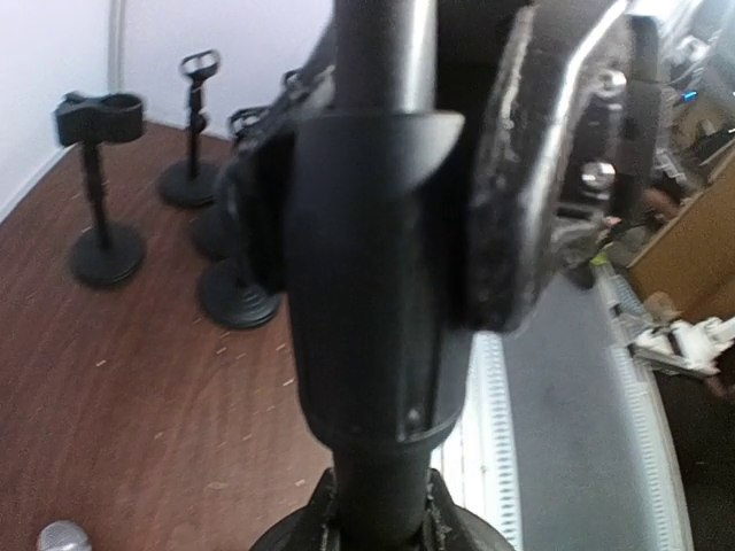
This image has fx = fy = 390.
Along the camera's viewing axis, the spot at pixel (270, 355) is 459 mm out.
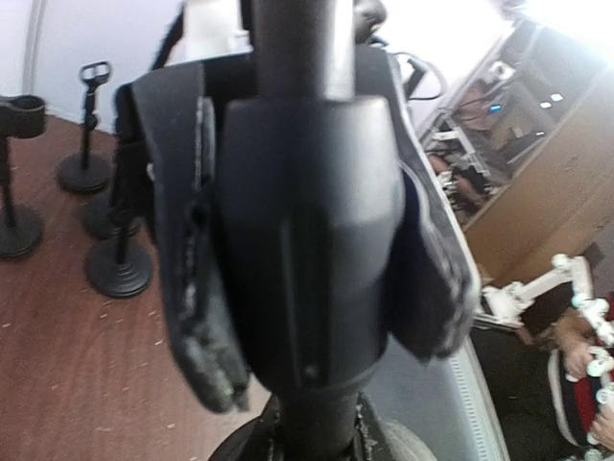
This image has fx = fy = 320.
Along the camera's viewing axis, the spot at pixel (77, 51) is 530 mm out.
